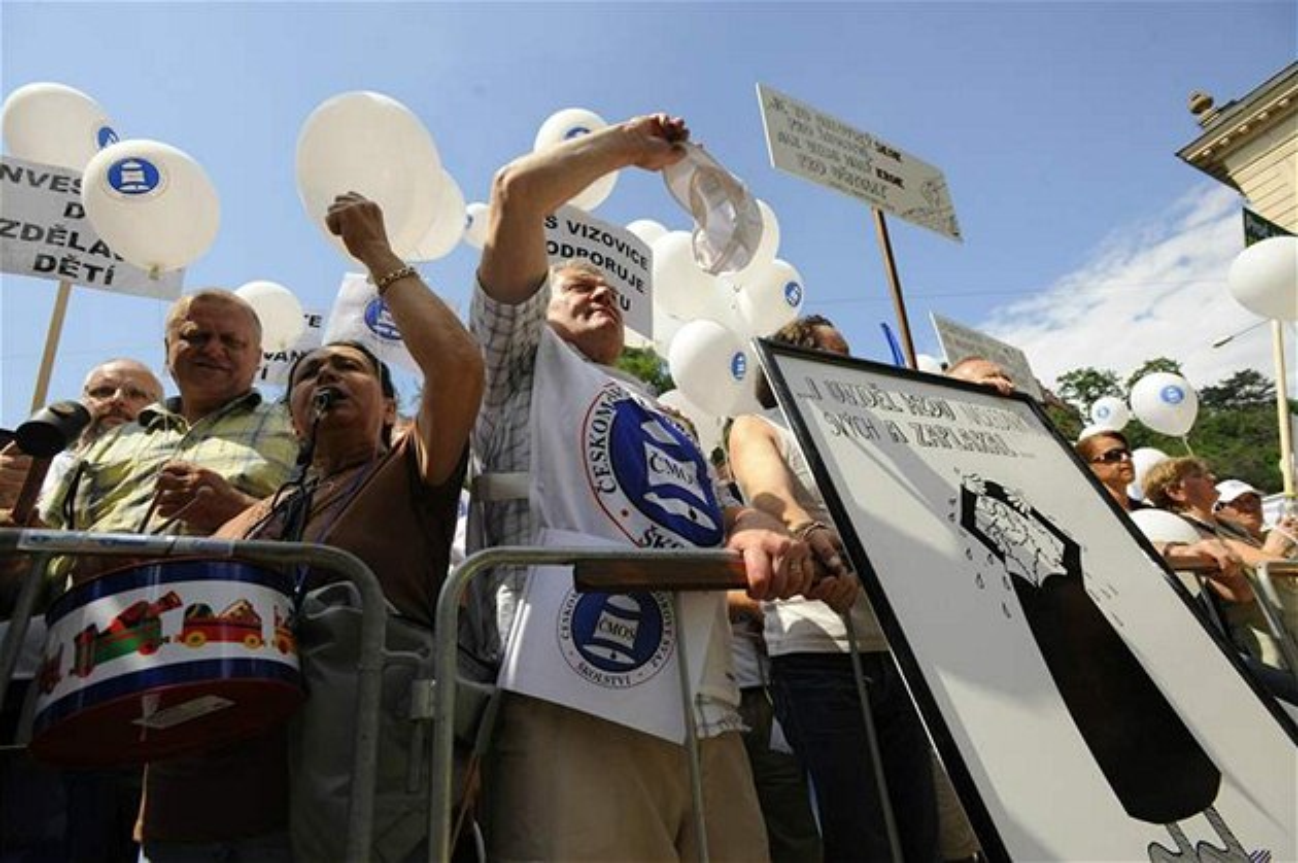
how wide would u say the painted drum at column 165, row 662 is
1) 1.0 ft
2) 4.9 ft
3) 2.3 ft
1)
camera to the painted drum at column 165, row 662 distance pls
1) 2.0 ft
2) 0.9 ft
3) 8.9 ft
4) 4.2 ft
4)
